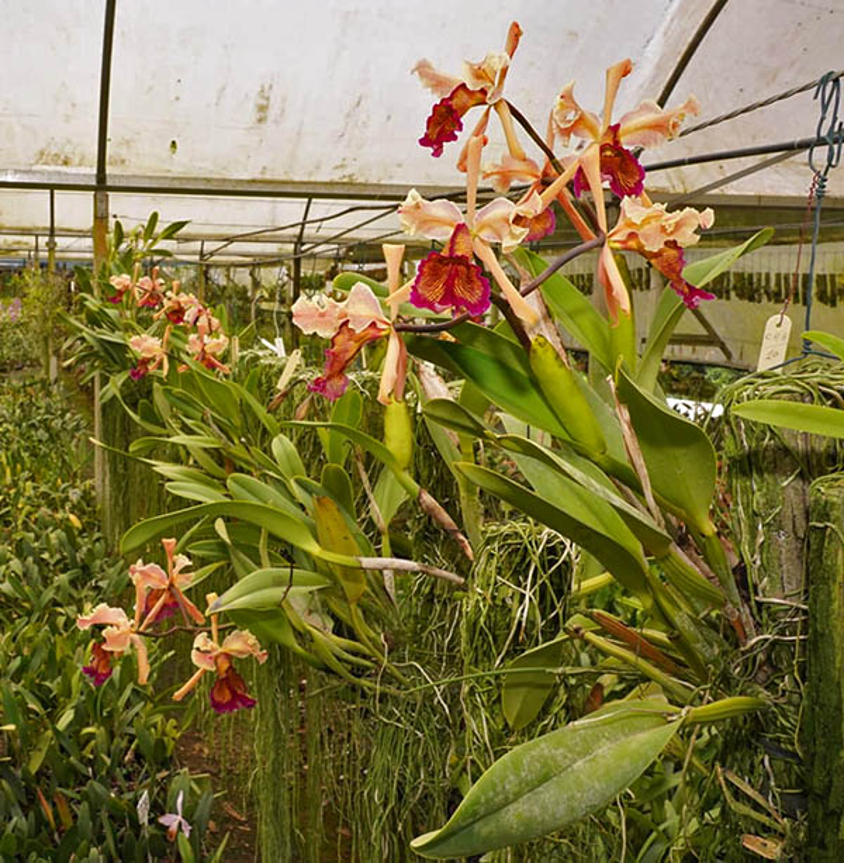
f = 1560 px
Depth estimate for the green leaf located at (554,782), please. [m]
1.244 m
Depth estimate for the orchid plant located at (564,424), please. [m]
1.367 m
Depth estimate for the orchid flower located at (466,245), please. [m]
1.305 m
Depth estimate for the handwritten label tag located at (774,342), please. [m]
1.754 m
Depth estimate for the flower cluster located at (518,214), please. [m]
1.306 m
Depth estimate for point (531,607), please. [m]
1.626 m
